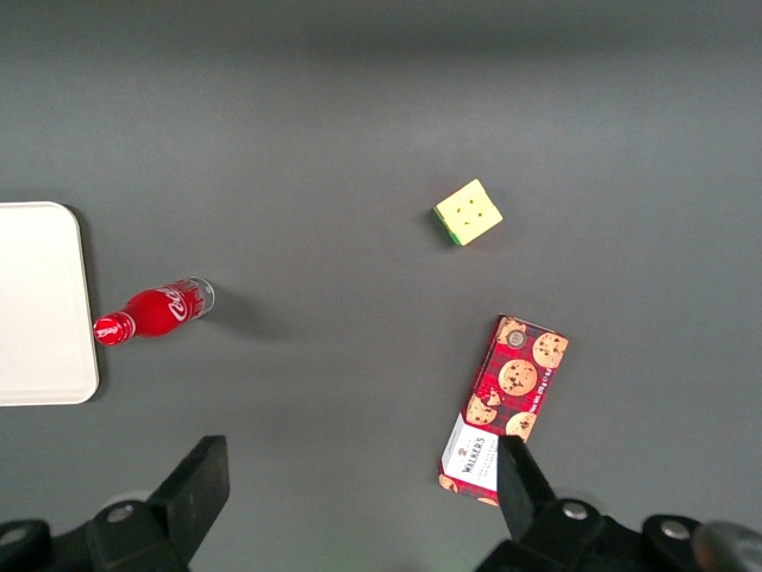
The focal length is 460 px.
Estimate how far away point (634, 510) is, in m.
0.643
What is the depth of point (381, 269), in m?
0.594
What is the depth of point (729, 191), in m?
0.580
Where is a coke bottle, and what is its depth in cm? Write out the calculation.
Position in the image: (157, 310)
Edges: (147, 290), (161, 335)
Span in the image = sqrt((161 - 147)^2 + (335 - 290)^2) = 47 px
Real span ≈ 5.2 cm
Depth = focal length * real span / span in the image = 460 * 5.2 / 47 = 50.9 cm
